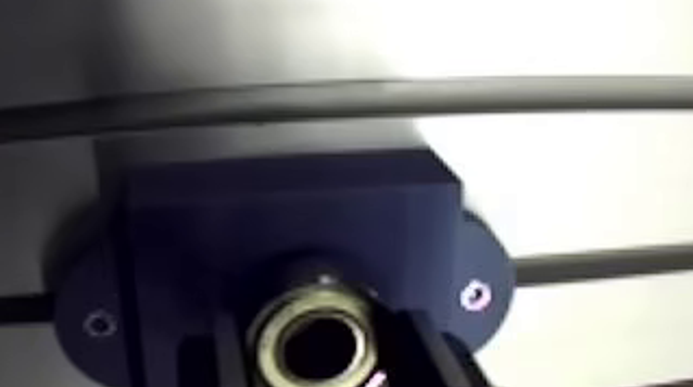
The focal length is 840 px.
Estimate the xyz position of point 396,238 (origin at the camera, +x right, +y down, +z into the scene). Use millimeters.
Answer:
(11, 10, 189)

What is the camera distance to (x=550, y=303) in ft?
0.769

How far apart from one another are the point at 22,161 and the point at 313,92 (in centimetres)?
7.2

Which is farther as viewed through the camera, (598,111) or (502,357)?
(502,357)

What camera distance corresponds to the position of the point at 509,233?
0.730ft

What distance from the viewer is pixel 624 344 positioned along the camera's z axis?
24.6 centimetres

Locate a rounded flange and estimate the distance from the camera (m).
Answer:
(92, 314), 0.194 m

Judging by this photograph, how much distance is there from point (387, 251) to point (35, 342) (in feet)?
0.314

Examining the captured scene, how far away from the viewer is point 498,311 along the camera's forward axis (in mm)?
217

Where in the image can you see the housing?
(279, 205)

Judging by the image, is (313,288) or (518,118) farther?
(518,118)

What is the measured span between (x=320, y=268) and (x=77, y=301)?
0.060m

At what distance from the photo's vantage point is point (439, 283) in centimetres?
19.6

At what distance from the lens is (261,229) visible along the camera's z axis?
18.2cm

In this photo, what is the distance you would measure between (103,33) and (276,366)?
0.277 feet

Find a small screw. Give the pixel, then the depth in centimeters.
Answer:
(476, 292), 21.7 centimeters

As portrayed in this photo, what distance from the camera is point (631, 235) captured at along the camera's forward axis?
23.1 centimetres

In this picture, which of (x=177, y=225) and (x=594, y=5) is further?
(x=594, y=5)

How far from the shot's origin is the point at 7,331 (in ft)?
0.667

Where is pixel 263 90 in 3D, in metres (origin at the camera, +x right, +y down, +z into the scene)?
(-0.019, -0.025, 0.199)
